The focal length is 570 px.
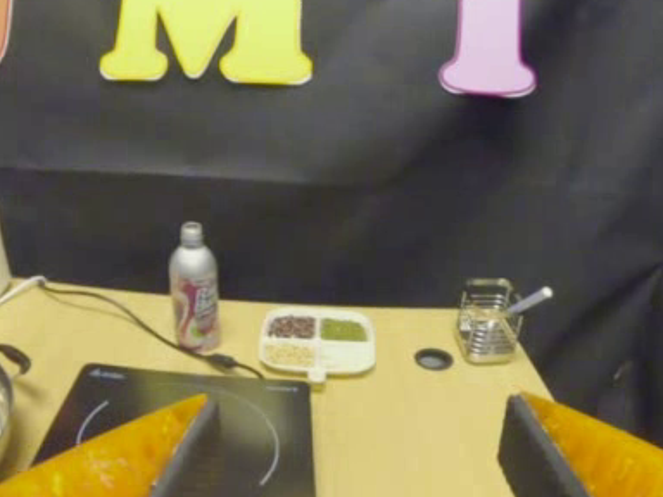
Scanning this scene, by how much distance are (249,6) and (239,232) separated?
425mm

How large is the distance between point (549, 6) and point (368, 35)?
0.302m

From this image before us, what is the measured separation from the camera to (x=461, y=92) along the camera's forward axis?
32.49 inches

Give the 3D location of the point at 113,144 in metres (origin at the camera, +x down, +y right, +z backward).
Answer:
(-0.191, -0.368, -0.865)

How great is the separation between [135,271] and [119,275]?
33 millimetres

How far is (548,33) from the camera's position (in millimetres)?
779

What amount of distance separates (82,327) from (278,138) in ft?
1.496

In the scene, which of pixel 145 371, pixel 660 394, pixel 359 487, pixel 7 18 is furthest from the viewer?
pixel 660 394

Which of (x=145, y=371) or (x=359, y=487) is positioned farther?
(x=145, y=371)

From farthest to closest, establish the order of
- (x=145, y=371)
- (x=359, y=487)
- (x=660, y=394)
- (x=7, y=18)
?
1. (x=660, y=394)
2. (x=7, y=18)
3. (x=145, y=371)
4. (x=359, y=487)

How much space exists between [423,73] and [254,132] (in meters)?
0.291

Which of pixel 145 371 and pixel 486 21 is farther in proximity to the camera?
pixel 486 21

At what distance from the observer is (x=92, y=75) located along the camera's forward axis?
32.04 inches

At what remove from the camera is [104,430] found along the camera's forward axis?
51.4cm

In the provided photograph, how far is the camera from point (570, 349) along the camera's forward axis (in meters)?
1.042

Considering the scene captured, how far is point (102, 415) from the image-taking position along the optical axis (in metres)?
0.536

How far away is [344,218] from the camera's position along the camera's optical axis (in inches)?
36.28

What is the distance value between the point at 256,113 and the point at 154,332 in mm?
416

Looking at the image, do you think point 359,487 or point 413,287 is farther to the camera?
point 413,287

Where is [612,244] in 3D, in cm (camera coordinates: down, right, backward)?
(0.1, 50.5, -91.1)

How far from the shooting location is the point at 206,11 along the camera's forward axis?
2.592 feet

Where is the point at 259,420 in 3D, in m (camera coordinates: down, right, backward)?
(0.205, -0.075, -0.553)

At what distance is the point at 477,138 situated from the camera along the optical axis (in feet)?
2.812
